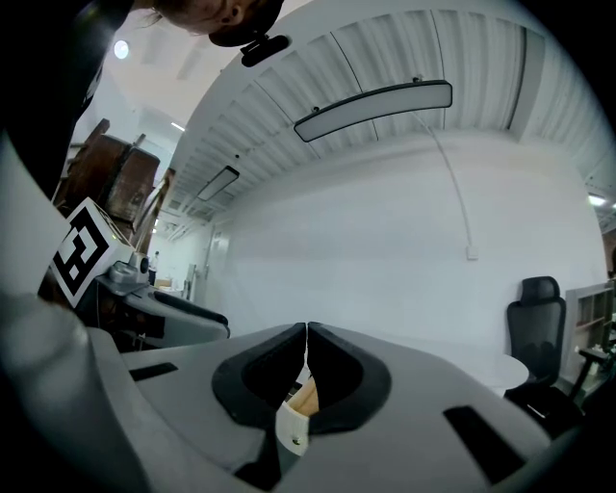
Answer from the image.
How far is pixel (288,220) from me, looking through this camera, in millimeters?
1651
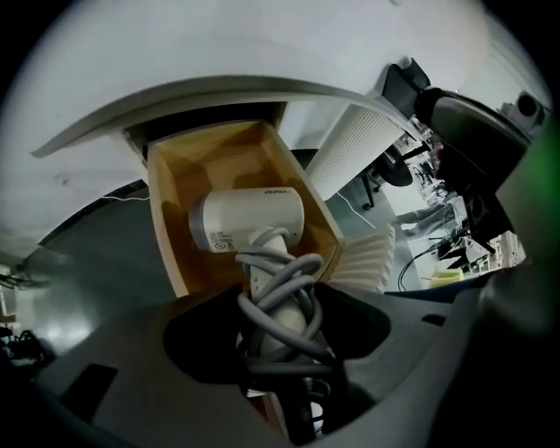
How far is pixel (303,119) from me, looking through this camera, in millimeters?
704
